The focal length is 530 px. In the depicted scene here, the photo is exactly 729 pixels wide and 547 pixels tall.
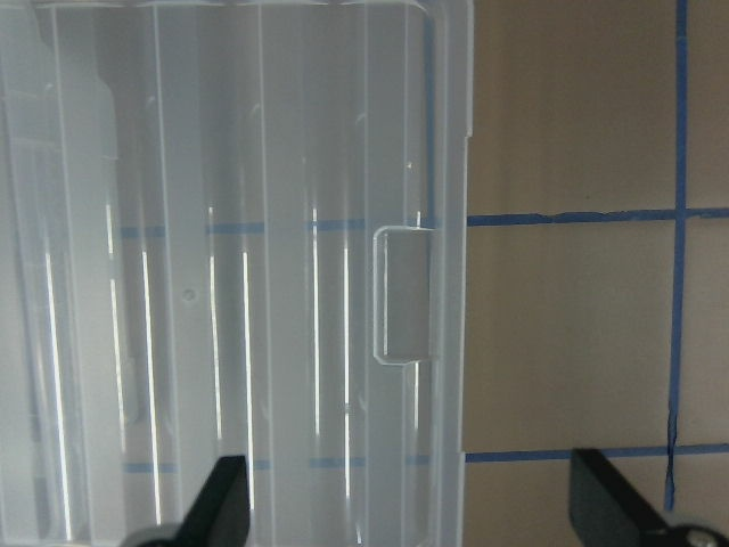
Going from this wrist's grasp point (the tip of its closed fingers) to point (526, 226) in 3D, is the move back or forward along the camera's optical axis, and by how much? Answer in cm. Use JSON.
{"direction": "forward", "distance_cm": 34.8}

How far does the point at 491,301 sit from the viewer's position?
0.52 meters

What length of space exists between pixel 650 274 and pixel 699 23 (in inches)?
9.23

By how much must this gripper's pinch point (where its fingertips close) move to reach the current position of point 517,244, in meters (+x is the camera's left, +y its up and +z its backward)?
(-0.133, 0.086, -0.351)

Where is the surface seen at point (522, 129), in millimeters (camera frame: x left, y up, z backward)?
(-145, 135, -496)

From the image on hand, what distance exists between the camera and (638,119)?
495 mm

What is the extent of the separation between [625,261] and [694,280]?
0.07m

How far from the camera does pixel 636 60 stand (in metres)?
0.49

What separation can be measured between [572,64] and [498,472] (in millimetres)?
405

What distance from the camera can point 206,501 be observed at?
12.0 cm

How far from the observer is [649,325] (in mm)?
521

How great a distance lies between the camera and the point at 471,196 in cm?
50.5

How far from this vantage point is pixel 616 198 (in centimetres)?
50.5

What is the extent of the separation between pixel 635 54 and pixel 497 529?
48.7cm

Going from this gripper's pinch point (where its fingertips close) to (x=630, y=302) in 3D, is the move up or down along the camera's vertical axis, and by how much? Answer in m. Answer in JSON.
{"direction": "up", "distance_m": 0.029}

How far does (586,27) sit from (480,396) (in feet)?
1.19

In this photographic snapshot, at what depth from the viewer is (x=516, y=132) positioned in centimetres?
49.6

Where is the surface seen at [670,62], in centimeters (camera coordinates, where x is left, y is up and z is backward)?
(-28.0, 19.6, -48.7)

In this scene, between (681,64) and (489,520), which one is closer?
(681,64)

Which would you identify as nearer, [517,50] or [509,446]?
[517,50]

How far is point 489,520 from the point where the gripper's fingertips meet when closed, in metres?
0.46

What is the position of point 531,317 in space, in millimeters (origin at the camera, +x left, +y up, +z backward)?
(-161, -43, -521)

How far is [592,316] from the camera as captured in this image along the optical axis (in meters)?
0.52

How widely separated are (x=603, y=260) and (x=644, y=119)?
0.14 metres
